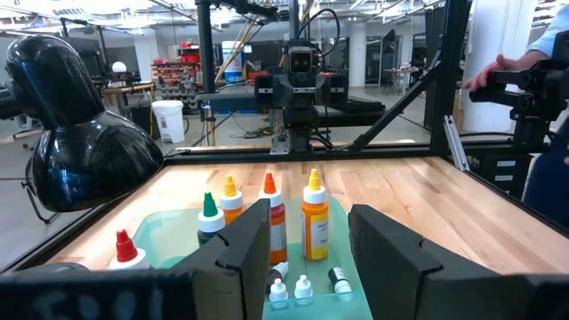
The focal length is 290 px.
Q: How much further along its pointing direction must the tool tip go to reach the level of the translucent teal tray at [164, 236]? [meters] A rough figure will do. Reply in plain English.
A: 0.22 meters forward.
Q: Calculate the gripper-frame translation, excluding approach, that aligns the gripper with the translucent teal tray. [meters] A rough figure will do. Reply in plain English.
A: 0.17 meters to the left and 0.16 meters down in the end effector's frame.
